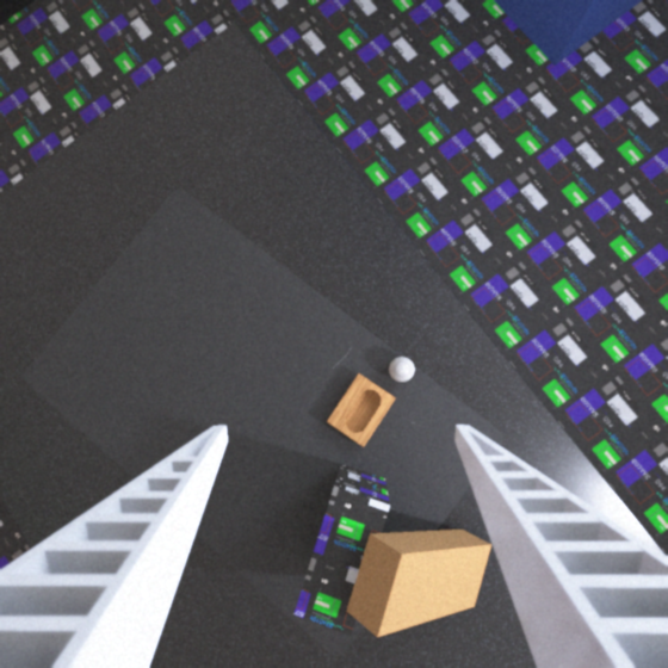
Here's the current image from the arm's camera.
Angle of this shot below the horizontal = 82°
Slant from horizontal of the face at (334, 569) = 0°
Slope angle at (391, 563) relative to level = 39°
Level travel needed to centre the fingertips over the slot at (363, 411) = 1.3 centimetres
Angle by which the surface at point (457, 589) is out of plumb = 40°
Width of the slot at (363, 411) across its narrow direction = 2.3 centimetres
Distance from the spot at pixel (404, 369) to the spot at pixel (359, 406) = 6.6 centimetres
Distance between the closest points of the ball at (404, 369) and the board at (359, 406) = 1.6 centimetres
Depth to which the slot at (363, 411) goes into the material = 1.3 centimetres
